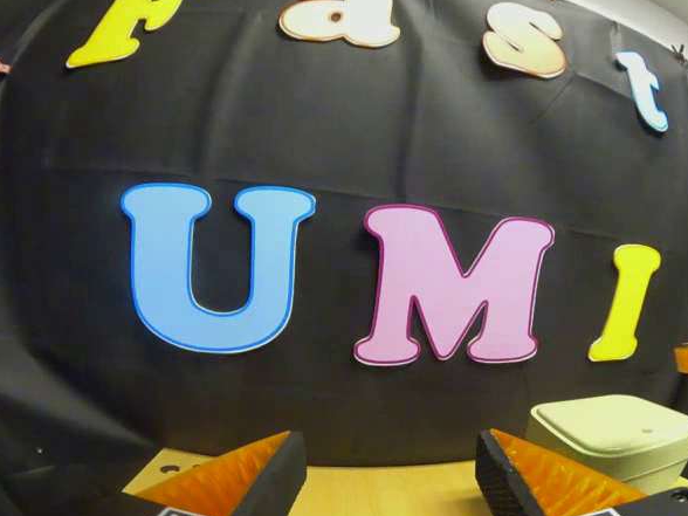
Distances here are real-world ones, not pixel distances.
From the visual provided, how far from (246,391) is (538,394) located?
58.3cm

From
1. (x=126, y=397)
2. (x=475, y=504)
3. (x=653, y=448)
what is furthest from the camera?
(x=126, y=397)

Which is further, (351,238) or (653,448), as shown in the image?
(351,238)

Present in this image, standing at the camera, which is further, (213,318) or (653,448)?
(213,318)

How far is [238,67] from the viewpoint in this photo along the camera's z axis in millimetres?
603

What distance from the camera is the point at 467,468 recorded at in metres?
0.67

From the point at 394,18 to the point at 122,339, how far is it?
0.91 m

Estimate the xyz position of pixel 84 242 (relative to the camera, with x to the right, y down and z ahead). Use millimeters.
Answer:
(-492, -37, 584)

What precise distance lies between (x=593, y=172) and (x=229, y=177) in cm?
72.4

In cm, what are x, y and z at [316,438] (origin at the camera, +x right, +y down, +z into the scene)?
(-6.3, 39.8, 65.6)

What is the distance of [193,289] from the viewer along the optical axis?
60.1 centimetres

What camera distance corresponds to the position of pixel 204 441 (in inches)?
25.84

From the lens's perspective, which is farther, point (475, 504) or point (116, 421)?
point (116, 421)

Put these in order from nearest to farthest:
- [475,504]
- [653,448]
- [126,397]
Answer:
[653,448] → [475,504] → [126,397]

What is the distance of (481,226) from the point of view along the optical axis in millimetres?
638

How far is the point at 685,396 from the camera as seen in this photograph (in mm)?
653

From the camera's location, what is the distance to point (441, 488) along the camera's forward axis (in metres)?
0.59

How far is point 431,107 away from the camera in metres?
0.64

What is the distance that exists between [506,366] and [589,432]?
31.7cm

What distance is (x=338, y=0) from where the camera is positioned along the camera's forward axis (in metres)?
0.64

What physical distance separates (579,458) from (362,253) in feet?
1.55

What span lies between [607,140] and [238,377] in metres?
0.95

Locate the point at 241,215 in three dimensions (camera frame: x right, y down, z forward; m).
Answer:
(-0.170, -0.079, 0.599)
